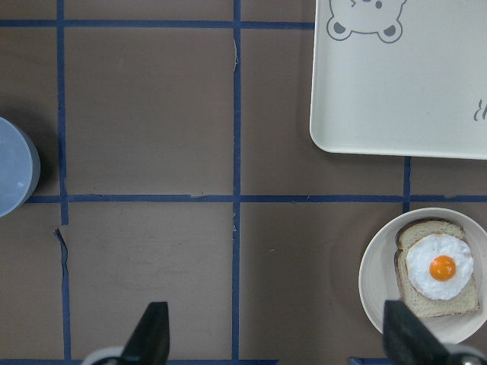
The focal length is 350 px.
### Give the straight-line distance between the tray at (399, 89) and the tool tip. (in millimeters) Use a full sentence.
The gap from the gripper tips to the tray at (399, 89) is around 427 millimeters.

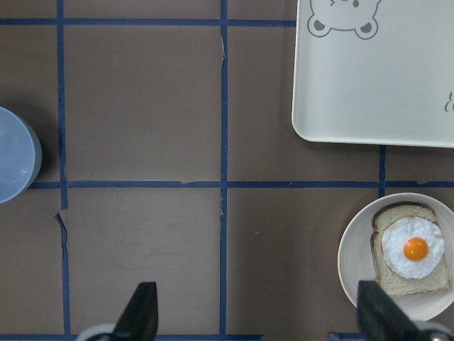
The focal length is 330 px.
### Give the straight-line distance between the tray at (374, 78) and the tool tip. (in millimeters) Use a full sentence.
The gap from the gripper tips to the tray at (374, 78) is around 432 millimeters.

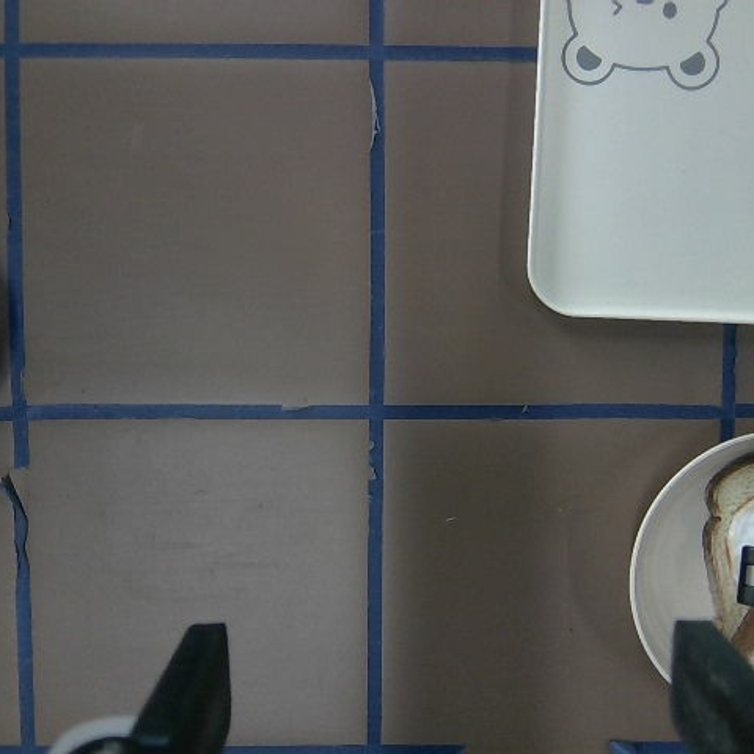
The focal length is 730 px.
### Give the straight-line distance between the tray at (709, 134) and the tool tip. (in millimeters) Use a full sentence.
The gap from the gripper tips to the tray at (709, 134) is around 441 millimeters.

